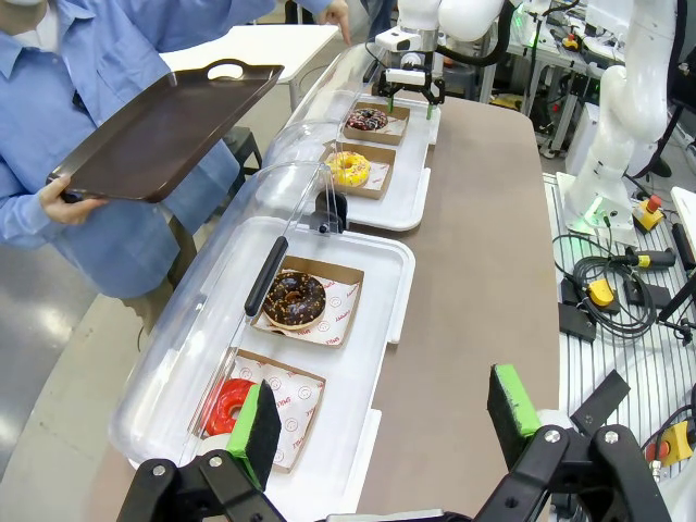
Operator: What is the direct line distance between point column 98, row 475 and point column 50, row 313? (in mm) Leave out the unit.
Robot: 1648
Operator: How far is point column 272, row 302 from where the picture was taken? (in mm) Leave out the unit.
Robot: 549
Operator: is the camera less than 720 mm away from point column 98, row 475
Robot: yes
